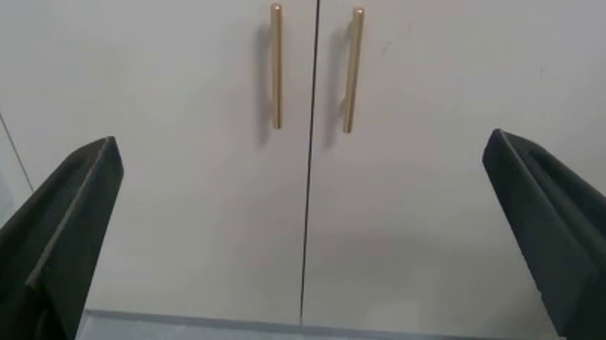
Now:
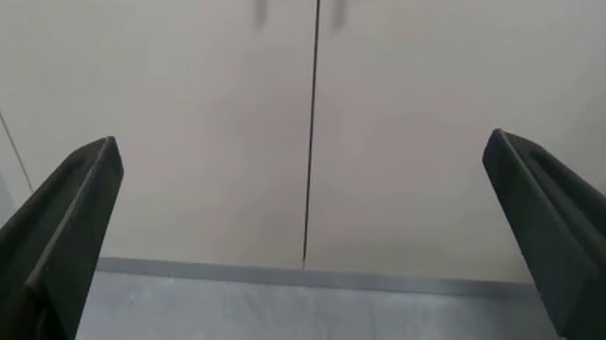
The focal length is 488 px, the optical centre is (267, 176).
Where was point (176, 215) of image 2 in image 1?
[188, 281]
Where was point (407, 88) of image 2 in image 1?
[387, 191]
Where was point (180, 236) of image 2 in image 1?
[192, 298]
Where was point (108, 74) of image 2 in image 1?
[131, 176]
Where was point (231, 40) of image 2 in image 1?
[238, 153]
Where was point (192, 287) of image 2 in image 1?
[201, 334]
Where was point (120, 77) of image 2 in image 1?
[142, 179]
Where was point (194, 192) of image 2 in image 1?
[204, 265]
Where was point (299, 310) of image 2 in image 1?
out of view
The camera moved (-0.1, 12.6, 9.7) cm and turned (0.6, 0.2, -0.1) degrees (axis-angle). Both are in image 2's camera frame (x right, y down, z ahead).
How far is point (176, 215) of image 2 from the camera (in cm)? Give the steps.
Match in image 1: (188, 281)
Lens distortion: small
With the camera's turn undone = (188, 281) rotated by (-0.6, -0.2, 0.1) degrees = (186, 286)
Disparity in y = 286 - 215 = 71 px
Pixels from centre = 286 - 176 = 110 px
Depth = (focal length · move down - pixels from centre · move ahead) / disparity = (488 · 12.6 - 110 · 9.7) / 71 = (6148.8 - 1067) / 71 = 5081.8 / 71 = 71.6 cm
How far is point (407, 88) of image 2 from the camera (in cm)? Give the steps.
Match in image 1: (387, 191)
Lens distortion: small
With the camera's turn undone = (387, 191) rotated by (-0.6, -0.2, 0.1) degrees = (385, 196)
Disparity in y = 196 - 88 = 108 px
Pixels from centre = 196 - 176 = 20 px
Depth = (focal length · move down - pixels from centre · move ahead) / disparity = (488 · 12.6 - 20 · 9.7) / 108 = (6148.8 - 194) / 108 = 5954.8 / 108 = 55.1 cm
